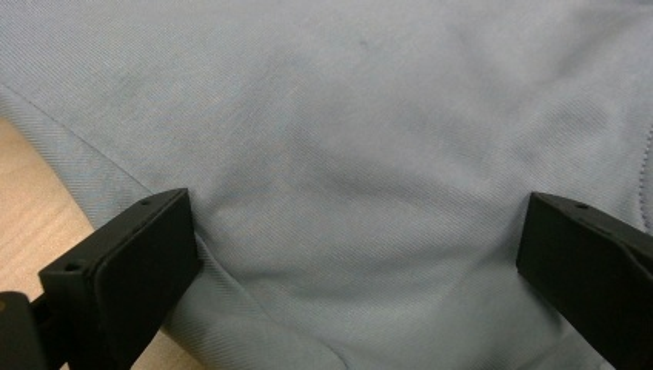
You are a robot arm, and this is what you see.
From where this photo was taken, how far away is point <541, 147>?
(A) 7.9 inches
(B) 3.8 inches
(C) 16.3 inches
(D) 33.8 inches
B

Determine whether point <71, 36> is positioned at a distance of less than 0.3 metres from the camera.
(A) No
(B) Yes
B

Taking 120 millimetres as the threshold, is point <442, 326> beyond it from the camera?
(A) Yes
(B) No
B

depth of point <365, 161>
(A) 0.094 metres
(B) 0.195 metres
A

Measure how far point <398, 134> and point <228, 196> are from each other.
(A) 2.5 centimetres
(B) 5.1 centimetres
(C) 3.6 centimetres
B

